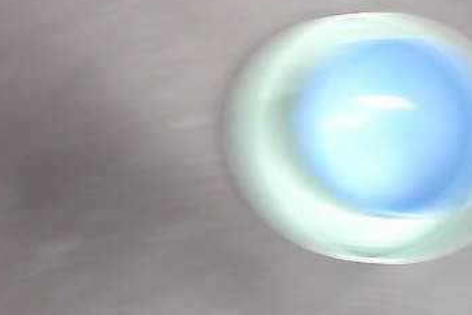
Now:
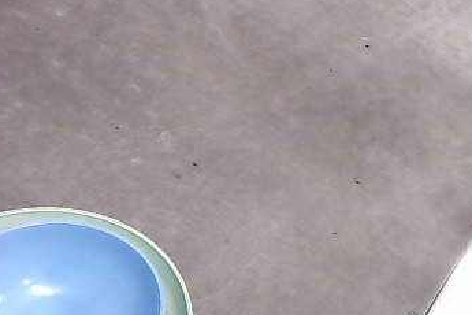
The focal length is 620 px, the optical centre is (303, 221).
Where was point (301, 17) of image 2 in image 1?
out of view
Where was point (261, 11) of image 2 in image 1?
out of view
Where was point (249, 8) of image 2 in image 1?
out of view
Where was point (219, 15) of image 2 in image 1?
out of view
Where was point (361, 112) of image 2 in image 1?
out of view
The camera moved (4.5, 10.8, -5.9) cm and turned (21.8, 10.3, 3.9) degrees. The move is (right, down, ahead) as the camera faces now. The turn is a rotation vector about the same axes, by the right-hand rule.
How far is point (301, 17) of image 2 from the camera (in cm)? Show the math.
Match in image 1: out of view, so can't triangulate
Depth by eye ≈ 82.2 cm
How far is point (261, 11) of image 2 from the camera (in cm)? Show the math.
Match in image 1: out of view, so can't triangulate
Depth by eye ≈ 80.3 cm
